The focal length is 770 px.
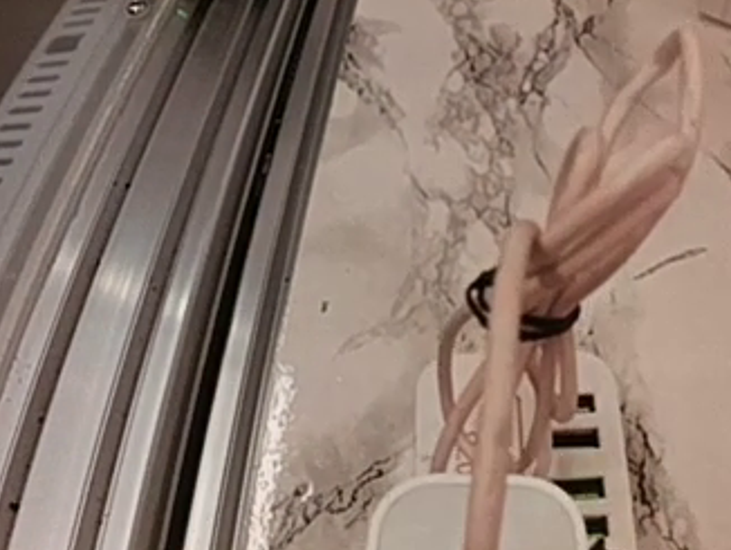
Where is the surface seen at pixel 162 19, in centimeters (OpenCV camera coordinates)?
(-10.1, -12.2, 35.5)

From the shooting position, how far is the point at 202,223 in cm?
27.0

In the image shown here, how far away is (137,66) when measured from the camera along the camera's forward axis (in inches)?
13.12

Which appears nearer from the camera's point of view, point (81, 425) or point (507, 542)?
point (507, 542)

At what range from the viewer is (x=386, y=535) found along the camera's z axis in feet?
0.31

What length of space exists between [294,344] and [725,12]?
0.24 metres

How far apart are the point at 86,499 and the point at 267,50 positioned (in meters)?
0.21

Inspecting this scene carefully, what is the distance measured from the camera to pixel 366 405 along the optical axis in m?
0.22

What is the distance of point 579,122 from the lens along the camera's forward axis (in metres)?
0.28

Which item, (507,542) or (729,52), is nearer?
(507,542)

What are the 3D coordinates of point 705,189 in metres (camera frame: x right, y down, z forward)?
(0.119, -0.029, 0.253)

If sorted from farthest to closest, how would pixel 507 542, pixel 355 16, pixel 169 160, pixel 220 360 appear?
pixel 355 16, pixel 169 160, pixel 220 360, pixel 507 542

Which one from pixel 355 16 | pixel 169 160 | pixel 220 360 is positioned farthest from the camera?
pixel 355 16

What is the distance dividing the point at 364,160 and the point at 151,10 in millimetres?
163

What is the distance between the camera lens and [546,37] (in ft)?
1.04

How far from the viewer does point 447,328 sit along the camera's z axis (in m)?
0.21

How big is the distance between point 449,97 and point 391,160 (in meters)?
0.04

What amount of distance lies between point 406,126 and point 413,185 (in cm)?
3.1

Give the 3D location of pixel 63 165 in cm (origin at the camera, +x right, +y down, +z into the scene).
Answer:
(-12.3, -4.3, 29.6)

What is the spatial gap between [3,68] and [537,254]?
32.8cm

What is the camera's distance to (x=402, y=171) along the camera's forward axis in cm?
27.4

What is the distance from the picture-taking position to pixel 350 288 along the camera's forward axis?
244mm

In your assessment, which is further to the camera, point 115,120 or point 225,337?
point 115,120
